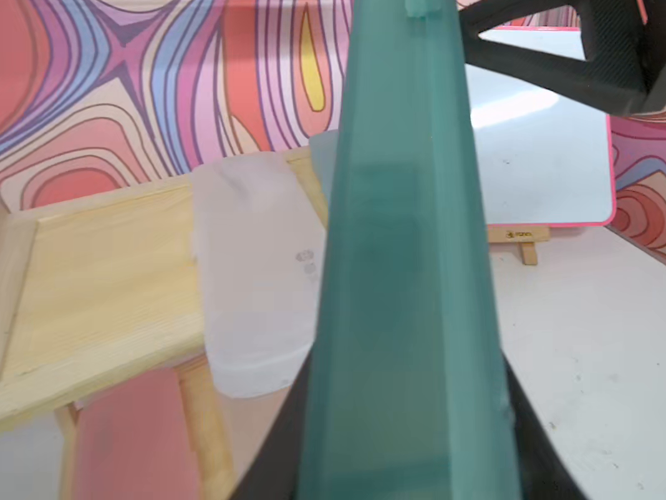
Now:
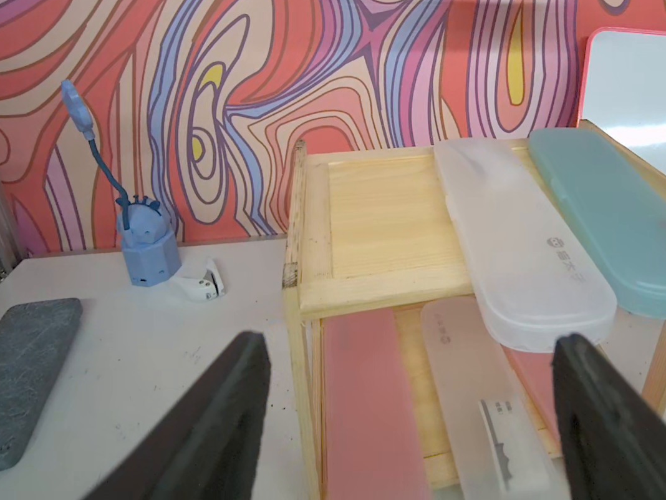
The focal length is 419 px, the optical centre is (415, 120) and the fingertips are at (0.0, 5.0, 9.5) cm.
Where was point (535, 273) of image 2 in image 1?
[276, 298]
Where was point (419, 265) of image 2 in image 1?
[146, 325]
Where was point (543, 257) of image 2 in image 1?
[291, 276]
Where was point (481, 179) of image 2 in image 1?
[240, 200]
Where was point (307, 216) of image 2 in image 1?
out of view
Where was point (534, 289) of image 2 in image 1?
[273, 319]
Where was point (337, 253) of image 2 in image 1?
[17, 342]
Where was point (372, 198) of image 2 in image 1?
[96, 253]
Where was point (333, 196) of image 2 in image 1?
[34, 264]
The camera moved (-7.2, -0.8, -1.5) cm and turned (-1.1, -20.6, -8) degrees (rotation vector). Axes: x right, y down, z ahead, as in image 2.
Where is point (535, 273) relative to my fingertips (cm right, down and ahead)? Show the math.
Same point in image 1: (276, 298)
Lens distortion: small
With the camera's turn undone = (276, 298) rotated by (1.1, 20.6, 8) degrees = (410, 269)
Disparity in x = 410 - 535 = -125 px
Pixels from centre = 410 - 415 = -5 px
Depth = (focal length * move right - pixels from centre * move ahead) / disparity = (419 * (-7.2) - (-5) * (-1.5)) / (-125) = (-3016.8 - 7.5) / (-125) = -3024.3 / (-125) = 24.2 cm
Right of the camera ≈ 6.9 cm
Down from the camera ≈ 8.2 cm
From the fingertips = (right, down, depth) - fingertips = (6.9, 8.2, 24.2) - (0.0, 5.0, 9.5) = (6.9, 3.2, 14.7) cm
Between the fingers? no
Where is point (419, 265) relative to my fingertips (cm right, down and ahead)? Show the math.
Same point in image 1: (146, 325)
Lens distortion: small
With the camera's turn undone = (146, 325) rotated by (1.1, 20.6, 8) degrees = (306, 262)
Disparity in x = 306 - 419 = -113 px
Pixels from centre = 306 - 415 = -109 px
Depth = (focal length * move right - pixels from centre * move ahead) / disparity = (419 * (-7.2) - (-109) * (-1.5)) / (-113) = (-3016.8 - 163.5) / (-113) = -3180.3 / (-113) = 28.1 cm
Right of the camera ≈ 0.3 cm
Down from the camera ≈ 9.1 cm
From the fingertips = (right, down, depth) - fingertips = (0.3, 9.1, 28.1) - (0.0, 5.0, 9.5) = (0.3, 4.1, 18.6) cm
Between the fingers? no
